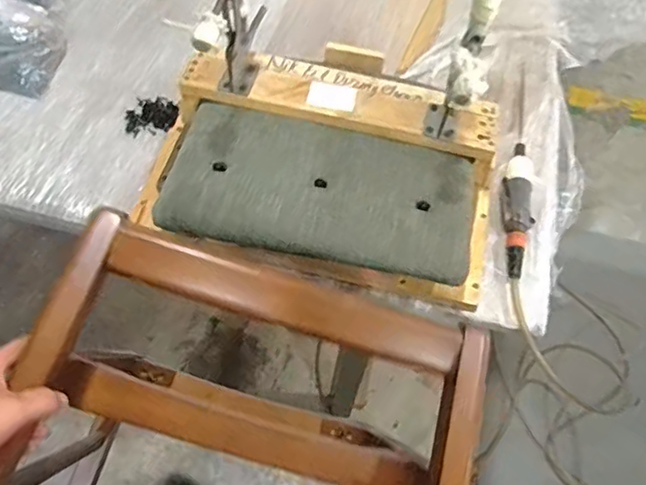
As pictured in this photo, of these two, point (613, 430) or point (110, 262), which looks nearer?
point (110, 262)

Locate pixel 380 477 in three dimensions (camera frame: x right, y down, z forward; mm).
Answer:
(63, 260, 630)

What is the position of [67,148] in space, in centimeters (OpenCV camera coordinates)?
(-42.1, -15.4, 93.2)

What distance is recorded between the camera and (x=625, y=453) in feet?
4.636

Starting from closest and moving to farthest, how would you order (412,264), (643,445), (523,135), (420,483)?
(420,483) → (412,264) → (523,135) → (643,445)

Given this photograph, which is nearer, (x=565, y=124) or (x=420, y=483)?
(x=420, y=483)

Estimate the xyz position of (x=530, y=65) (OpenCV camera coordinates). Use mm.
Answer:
(399, -339, 1087)

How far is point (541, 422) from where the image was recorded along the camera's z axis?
1478 millimetres

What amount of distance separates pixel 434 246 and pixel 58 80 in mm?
728

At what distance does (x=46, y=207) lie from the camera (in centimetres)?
88.8

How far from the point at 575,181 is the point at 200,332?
102.9 centimetres

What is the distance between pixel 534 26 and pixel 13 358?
1.102 meters

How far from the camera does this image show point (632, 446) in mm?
1413

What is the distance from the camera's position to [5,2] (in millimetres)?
948

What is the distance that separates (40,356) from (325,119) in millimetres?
522

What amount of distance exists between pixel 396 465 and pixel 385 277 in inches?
10.70

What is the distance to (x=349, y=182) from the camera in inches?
31.69

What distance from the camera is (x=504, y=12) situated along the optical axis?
1168mm

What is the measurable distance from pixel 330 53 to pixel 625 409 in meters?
1.177

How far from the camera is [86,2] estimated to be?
1127 millimetres

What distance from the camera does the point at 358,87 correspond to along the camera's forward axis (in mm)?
904

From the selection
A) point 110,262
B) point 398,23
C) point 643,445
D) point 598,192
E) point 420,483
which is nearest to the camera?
point 110,262

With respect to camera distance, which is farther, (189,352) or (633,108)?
(633,108)
